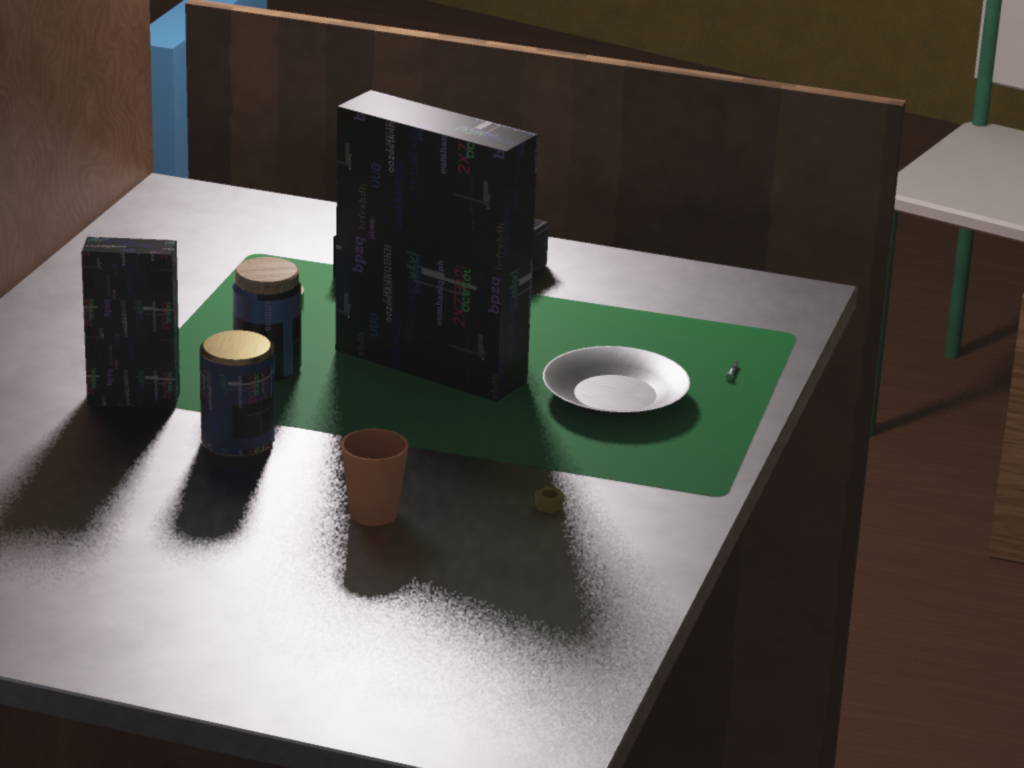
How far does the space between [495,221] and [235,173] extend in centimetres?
82.1

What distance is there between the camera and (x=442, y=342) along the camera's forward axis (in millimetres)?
2859

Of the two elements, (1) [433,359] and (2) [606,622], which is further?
(1) [433,359]

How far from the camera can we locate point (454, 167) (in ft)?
9.07

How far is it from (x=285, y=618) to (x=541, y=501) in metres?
0.32

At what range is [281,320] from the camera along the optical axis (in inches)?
111.83

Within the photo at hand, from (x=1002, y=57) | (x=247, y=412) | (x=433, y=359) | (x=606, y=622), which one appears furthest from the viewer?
(x=1002, y=57)

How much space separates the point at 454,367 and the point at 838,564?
0.81 meters

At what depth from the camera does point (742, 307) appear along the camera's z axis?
3.09 metres

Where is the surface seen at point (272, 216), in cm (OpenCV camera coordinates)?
(-28.9, -20.2, 327.2)

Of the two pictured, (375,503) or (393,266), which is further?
(393,266)

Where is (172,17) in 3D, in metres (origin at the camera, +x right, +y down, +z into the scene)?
(-0.549, -0.592, 4.386)

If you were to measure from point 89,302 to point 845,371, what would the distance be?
40.60 inches

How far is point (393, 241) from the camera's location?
284.5cm

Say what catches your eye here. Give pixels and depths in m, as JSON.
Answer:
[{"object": "can", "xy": [237, 394], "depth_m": 2.684}, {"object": "plate", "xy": [616, 380], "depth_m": 2.897}]

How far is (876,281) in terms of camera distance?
3.29m

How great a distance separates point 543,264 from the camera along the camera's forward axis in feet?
10.38

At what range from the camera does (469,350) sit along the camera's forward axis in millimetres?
2843
